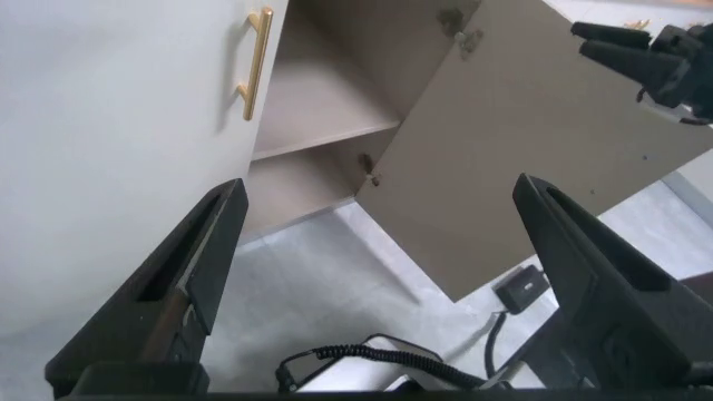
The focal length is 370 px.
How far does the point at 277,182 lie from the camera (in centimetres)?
93.3

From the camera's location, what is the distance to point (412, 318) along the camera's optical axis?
3.393 feet

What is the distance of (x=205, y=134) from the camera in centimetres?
45.7

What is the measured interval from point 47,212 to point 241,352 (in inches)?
20.58

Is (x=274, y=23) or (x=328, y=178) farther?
(x=328, y=178)

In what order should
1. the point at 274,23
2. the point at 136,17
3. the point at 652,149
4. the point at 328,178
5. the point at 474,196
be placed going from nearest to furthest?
1. the point at 136,17
2. the point at 274,23
3. the point at 652,149
4. the point at 474,196
5. the point at 328,178

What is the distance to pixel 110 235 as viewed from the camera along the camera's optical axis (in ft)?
1.741

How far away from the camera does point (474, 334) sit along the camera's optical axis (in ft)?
3.567

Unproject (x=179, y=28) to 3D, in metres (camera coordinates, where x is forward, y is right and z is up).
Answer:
(0.316, -0.154, 0.156)

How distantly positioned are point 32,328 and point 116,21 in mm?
702

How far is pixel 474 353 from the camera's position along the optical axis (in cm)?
105.4

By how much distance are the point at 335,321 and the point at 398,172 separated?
0.415m

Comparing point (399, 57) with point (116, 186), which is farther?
point (399, 57)

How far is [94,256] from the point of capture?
55.4 cm

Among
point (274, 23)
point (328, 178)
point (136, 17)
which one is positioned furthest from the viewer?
point (328, 178)

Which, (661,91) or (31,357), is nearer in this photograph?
(661,91)

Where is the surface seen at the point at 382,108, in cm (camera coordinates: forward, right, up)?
(82.2, 6.2, 21.9)

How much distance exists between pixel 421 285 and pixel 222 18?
3.069 feet

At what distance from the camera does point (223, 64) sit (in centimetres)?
37.7

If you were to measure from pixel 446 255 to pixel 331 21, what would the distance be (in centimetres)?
64.8

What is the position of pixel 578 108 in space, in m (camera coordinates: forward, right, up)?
(0.577, 0.358, 0.156)

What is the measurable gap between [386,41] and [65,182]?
25.42 inches

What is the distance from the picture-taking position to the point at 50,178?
377mm
